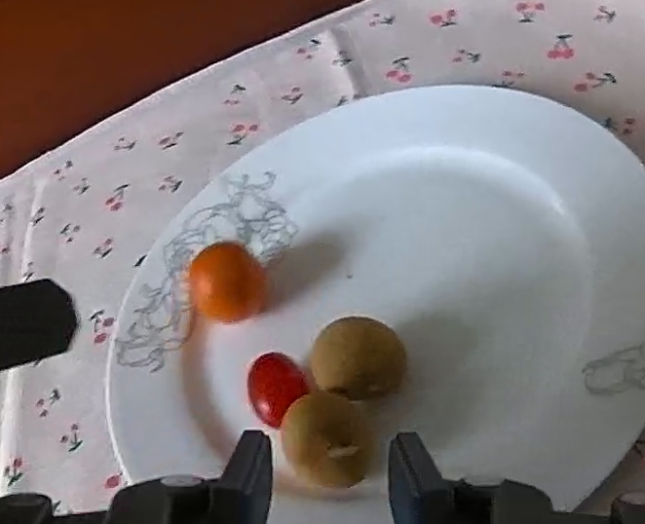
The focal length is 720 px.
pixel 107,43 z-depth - 14.8 inches
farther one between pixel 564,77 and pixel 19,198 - Pixel 19,198
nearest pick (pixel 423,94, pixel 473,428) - Pixel 473,428
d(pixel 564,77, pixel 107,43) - 9.5 inches
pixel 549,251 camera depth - 9.3 inches
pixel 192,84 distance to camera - 15.5 inches
